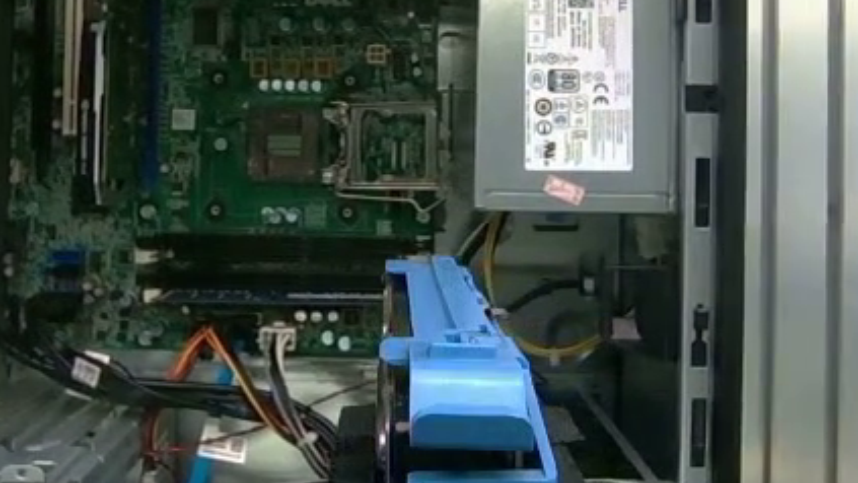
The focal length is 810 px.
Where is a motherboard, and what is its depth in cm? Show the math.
Location: (228, 124)
Edge pixels: (14, 127), (443, 145)
Apparent size = sqrt((443 - 14)^2 + (145 - 127)^2) = 429 px
Actual size ≈ 24.4 cm
Depth = focal length * actual size / apparent size = 810 * 24.4 / 429 = 46.1 cm
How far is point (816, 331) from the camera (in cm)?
47.6
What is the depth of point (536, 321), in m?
0.46
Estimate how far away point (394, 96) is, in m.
0.46
